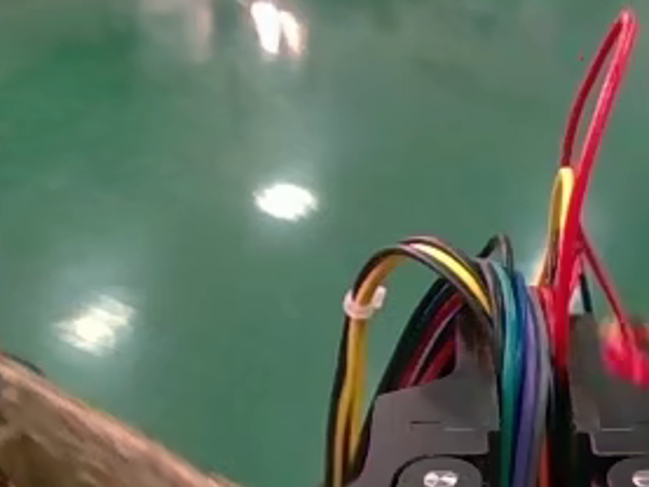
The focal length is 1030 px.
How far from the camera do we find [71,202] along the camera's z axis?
8.443ft

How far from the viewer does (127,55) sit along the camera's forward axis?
11.013 ft

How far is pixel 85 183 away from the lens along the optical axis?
2663mm

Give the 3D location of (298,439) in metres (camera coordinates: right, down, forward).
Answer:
(-0.044, 0.362, 1.886)

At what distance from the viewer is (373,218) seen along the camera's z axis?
2.544 m

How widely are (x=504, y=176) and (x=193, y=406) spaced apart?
3.813 feet

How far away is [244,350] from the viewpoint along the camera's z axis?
6.881ft

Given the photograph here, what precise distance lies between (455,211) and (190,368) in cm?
86.0

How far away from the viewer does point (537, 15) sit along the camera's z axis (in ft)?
12.257

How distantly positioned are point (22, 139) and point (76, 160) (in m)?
0.195

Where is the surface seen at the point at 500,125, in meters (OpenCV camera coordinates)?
(0.520, -0.344, 2.996)

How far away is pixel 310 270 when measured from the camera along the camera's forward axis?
2.340 m

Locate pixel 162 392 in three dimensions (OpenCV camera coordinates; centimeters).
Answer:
(-30.3, 28.7, 199.4)

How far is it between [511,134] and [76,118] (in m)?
1.215

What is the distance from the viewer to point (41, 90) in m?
3.122

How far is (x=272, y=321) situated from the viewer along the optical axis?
2179mm
